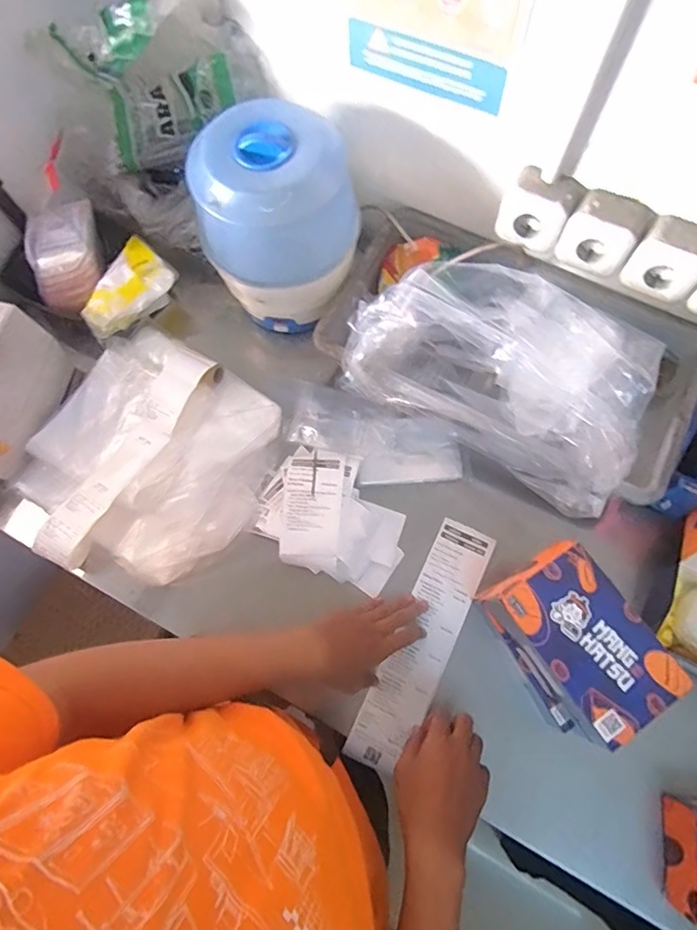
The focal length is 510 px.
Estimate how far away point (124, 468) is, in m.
0.71
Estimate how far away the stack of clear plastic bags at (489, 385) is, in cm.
65.3
